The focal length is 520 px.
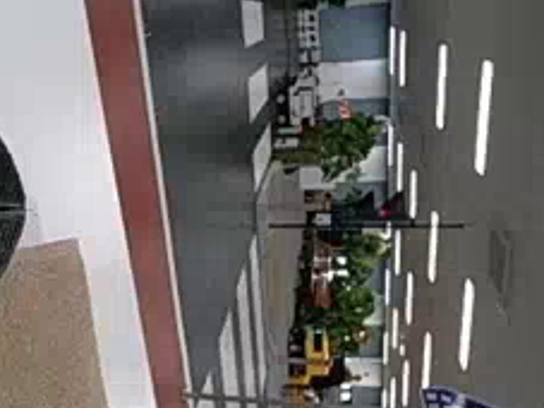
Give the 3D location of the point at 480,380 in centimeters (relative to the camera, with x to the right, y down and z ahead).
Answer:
(239.8, 206.1, 641.7)

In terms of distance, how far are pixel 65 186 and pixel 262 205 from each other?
666.6cm

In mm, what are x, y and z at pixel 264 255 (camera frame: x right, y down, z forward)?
(-124, 719, 7305)

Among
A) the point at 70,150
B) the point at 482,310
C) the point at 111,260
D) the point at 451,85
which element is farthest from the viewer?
the point at 451,85

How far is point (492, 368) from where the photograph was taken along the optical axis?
19.543 feet

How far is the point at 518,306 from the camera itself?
520.3 centimetres

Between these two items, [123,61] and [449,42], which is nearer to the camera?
[123,61]

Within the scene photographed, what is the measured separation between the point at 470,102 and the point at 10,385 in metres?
7.257

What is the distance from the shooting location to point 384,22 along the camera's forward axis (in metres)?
12.931

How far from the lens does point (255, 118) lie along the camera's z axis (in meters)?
6.850

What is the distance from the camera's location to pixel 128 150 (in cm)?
266.6

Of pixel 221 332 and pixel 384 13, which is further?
pixel 384 13

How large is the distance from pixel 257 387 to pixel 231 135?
329.4 centimetres

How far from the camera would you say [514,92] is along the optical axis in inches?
207.89

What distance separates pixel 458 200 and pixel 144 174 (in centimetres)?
556.3

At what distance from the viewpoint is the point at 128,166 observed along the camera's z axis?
8.735 ft

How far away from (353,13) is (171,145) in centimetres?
1077.2

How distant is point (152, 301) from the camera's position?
117.20 inches

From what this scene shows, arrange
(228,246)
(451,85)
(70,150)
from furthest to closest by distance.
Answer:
(451,85) → (228,246) → (70,150)

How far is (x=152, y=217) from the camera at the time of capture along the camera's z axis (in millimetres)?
3006

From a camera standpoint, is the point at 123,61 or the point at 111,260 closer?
the point at 111,260

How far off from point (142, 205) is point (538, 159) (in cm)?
349.9

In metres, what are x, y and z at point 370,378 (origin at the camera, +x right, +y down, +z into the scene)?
(2.262, 4.103, 12.627)
